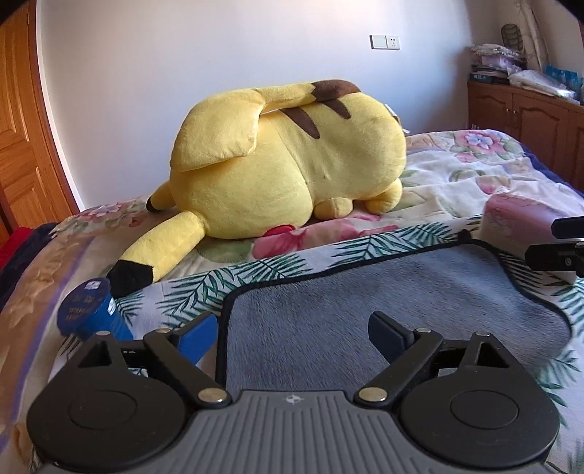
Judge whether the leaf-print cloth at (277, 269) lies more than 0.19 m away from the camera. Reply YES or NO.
YES

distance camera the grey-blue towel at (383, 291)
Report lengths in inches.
9.1 in

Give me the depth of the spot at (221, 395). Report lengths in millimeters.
59 mm

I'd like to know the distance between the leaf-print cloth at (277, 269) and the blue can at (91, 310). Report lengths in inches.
7.5 in

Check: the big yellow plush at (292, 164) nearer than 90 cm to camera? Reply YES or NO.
YES

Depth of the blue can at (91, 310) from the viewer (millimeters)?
178 mm

